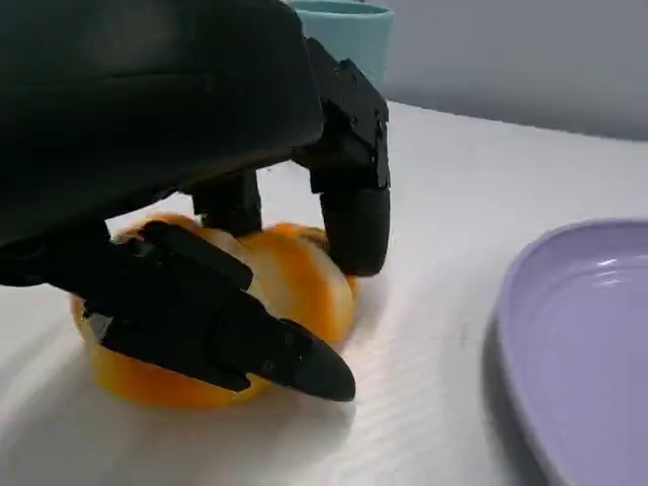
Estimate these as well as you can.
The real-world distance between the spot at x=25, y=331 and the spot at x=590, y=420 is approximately 0.219 m.
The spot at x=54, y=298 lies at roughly 0.179 m from the camera.
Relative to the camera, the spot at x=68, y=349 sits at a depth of 0.157 m.
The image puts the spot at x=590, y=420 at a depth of 0.134 m.
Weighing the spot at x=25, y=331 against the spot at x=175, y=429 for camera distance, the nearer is the spot at x=175, y=429.
